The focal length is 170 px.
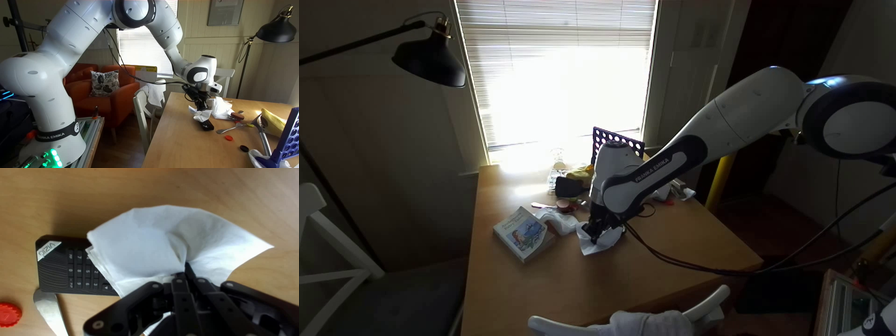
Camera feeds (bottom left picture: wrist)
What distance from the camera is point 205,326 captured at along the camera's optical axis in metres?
0.09

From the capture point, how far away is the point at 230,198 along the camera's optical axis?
7.03 inches

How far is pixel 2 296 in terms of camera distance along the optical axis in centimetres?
18.8

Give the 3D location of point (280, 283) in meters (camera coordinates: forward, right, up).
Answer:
(0.238, 0.180, -0.042)

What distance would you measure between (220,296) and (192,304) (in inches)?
0.78

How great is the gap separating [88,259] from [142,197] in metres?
0.08

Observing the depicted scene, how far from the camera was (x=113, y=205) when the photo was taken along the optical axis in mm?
165

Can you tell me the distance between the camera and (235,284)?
0.12 meters

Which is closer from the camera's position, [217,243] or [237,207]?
[217,243]

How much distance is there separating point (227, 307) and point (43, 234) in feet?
0.56

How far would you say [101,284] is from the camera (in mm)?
171

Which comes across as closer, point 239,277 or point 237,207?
point 237,207

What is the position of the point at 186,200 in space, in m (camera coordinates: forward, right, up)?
(0.173, 0.036, 0.053)

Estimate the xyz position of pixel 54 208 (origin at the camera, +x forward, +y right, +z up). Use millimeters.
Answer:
(159, -89, 41)

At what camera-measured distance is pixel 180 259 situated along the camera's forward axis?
0.509ft

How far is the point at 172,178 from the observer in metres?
0.16

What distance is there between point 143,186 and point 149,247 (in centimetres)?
5.9

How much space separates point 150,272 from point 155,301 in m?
0.04

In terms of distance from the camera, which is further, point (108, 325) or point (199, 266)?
point (199, 266)

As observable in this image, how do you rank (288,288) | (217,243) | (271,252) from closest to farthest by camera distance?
(217,243)
(271,252)
(288,288)

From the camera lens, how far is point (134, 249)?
0.16 metres

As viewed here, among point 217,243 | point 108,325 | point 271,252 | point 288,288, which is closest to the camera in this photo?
point 108,325

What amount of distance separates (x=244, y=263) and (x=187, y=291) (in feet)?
0.46
